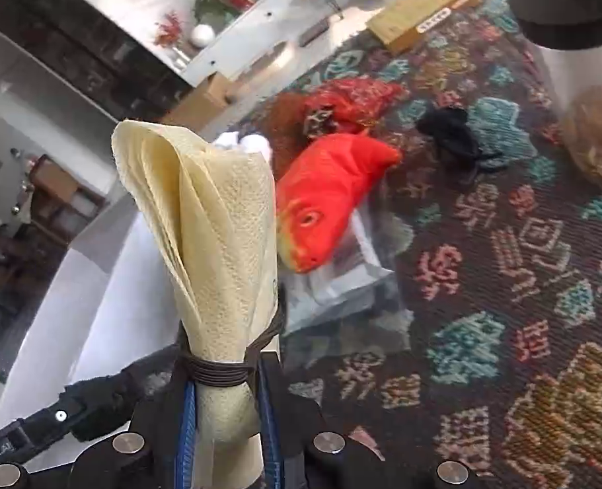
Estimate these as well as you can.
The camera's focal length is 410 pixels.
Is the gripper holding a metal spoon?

No, the gripper is not holding a metal spoon.

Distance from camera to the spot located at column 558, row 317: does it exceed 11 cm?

yes

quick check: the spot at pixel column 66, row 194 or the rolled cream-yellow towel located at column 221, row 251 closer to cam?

rolled cream-yellow towel located at column 221, row 251

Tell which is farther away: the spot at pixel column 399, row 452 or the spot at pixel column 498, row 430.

spot at pixel column 399, row 452

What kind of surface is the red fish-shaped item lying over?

A dark, multicoloured patterned cloth

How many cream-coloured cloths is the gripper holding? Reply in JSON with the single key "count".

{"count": 1}

